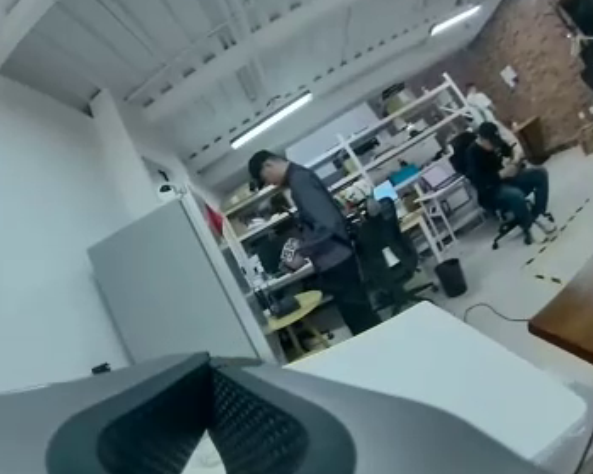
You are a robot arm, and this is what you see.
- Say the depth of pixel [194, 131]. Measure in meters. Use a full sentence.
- The camera sees pixel [194, 131] at a depth of 3.00 m.
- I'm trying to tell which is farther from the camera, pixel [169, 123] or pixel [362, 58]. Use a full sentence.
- In this photo, of pixel [169, 123] and pixel [362, 58], the more distant one is pixel [362, 58].
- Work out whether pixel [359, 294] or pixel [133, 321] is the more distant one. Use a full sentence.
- Of pixel [359, 294] and pixel [133, 321], the more distant from the viewpoint is pixel [359, 294].
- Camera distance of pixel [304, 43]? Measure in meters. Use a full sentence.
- In this image, the depth of pixel [304, 43] is roughly 2.56 m.
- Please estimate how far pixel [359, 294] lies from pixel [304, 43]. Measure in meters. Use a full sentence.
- The direct distance between pixel [359, 294] and pixel [304, 43] works out to 2.64 m.
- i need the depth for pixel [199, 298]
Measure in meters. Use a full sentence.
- The camera's distance to pixel [199, 298] comes out to 0.93 m.
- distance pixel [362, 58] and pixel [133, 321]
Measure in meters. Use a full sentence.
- A string stretched from pixel [362, 58] to pixel [133, 321] would measure 4.10 m.
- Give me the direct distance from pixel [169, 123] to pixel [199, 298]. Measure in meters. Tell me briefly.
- Straight-line distance, pixel [169, 123] to pixel [199, 298]: 2.42 m.
